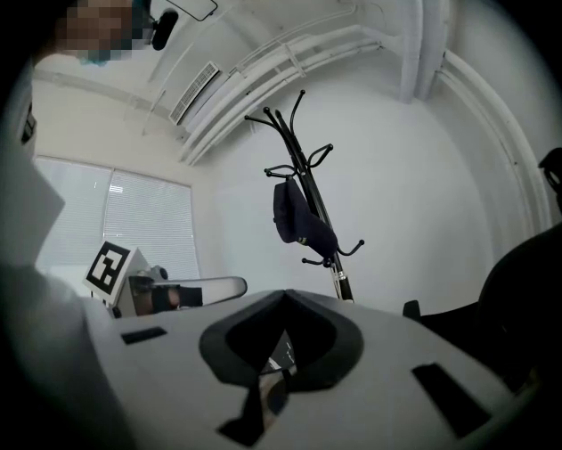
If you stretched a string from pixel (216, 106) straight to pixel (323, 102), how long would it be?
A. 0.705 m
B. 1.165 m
B

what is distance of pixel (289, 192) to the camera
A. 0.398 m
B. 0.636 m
A

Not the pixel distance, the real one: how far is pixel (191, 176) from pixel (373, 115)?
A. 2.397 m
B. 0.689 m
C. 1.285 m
A

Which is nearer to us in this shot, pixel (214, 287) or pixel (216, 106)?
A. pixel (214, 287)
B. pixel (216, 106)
A

